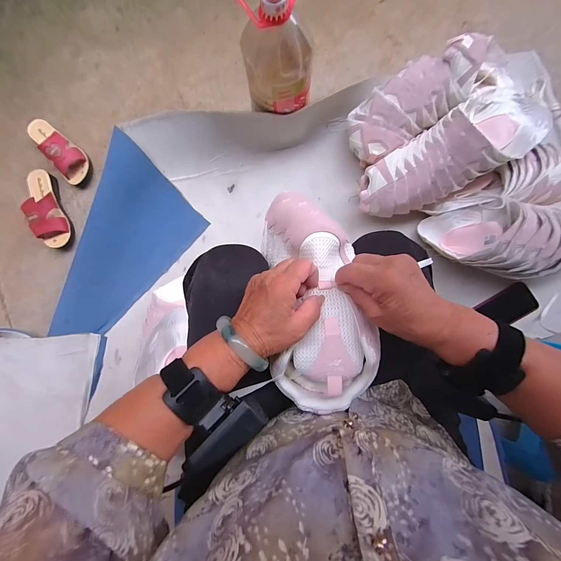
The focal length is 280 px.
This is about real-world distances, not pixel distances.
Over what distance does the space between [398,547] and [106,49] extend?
118.5cm

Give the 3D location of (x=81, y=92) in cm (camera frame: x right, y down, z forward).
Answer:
(-57.2, -54.0, 81.4)

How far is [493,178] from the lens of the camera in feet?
2.291

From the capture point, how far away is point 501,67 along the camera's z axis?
702 millimetres

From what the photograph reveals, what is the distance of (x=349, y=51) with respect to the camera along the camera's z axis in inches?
31.80

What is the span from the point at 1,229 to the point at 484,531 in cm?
111.8

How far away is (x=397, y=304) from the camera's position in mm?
249

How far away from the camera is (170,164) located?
2.540 feet

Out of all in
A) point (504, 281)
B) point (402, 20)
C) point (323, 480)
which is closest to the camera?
point (323, 480)

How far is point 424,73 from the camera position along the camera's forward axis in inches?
25.26

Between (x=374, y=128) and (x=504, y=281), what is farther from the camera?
(x=504, y=281)

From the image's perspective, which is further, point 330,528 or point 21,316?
point 21,316

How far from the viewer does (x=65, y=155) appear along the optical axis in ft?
2.468

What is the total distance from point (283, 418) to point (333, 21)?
104.3 centimetres

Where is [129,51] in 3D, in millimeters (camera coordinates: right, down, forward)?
(-436, -661, 816)

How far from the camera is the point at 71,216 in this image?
0.801m

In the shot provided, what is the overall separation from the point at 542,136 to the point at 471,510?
30.34 inches

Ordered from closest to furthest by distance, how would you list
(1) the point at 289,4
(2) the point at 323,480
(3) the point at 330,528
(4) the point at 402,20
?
(3) the point at 330,528 → (2) the point at 323,480 → (1) the point at 289,4 → (4) the point at 402,20

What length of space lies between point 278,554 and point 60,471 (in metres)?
0.151

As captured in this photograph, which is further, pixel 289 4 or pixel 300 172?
pixel 300 172

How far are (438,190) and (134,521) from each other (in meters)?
0.758

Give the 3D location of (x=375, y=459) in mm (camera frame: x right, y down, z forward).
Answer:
(68, 128, 203)

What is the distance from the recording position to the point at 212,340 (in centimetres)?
25.8
